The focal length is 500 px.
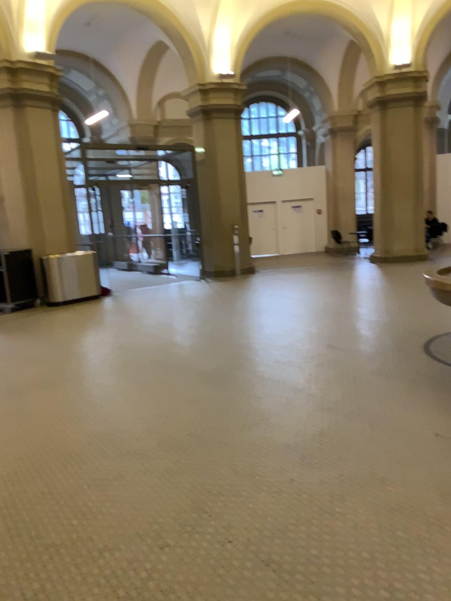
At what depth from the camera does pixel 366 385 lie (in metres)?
4.22

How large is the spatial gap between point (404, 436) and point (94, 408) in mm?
2428

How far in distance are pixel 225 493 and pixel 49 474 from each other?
114 cm

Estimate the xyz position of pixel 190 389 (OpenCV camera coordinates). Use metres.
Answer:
(-0.32, 0.81, 4.45)

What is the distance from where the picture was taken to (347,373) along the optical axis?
14.9ft

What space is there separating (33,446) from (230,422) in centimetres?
140

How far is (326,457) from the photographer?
3.05m

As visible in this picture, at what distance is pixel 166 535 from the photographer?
241 cm

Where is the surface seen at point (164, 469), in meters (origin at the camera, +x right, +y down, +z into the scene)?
(-0.38, 1.04, 3.04)

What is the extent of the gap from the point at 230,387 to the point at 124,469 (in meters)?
1.55

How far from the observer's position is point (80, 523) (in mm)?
2555

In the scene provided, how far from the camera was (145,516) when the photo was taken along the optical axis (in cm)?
257

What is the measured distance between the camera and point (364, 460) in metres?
2.99

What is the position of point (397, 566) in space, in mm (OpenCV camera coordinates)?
(721, 1130, 2102)

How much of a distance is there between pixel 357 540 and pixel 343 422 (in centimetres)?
129

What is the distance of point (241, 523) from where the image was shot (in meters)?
2.46

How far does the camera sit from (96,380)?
4852mm
